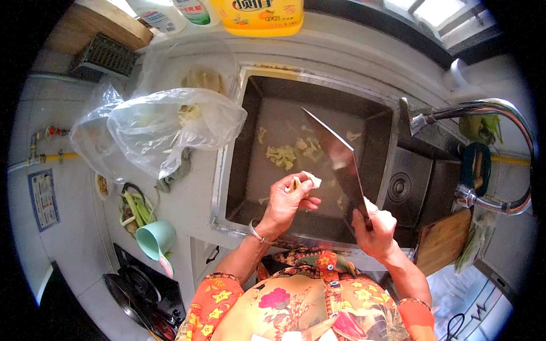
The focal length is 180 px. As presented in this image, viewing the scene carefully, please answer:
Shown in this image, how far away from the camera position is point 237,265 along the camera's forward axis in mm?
301

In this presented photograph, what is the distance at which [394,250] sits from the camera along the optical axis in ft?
0.787

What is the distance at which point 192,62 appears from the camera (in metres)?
0.347

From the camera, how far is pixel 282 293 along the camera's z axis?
20.9 centimetres

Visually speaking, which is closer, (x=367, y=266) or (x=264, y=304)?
(x=264, y=304)

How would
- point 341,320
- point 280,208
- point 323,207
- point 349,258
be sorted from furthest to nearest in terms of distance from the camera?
point 323,207 → point 349,258 → point 280,208 → point 341,320

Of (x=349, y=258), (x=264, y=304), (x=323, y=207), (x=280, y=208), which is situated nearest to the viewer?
(x=264, y=304)

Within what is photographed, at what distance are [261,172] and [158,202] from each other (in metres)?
0.342

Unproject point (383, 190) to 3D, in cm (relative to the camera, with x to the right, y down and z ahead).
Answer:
(26.5, 2.7, 37.7)

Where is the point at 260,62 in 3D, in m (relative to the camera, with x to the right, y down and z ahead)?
(-0.040, -0.280, 0.353)

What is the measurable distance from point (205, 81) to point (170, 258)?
552 millimetres

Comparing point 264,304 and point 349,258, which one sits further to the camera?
point 349,258

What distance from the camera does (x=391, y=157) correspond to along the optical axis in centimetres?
36.3

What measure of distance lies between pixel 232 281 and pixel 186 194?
0.277 meters

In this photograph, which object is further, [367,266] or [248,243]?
[367,266]

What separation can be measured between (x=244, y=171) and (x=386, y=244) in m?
0.448

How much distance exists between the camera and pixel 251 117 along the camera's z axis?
20.96 inches

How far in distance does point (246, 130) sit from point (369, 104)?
40.8 centimetres

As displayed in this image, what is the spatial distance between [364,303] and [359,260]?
28.0 cm

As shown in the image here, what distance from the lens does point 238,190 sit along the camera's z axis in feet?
1.839

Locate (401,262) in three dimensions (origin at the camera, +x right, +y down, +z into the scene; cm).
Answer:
(22.8, 15.2, 23.4)

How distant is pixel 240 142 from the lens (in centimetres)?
54.1

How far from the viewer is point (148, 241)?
35.2 centimetres
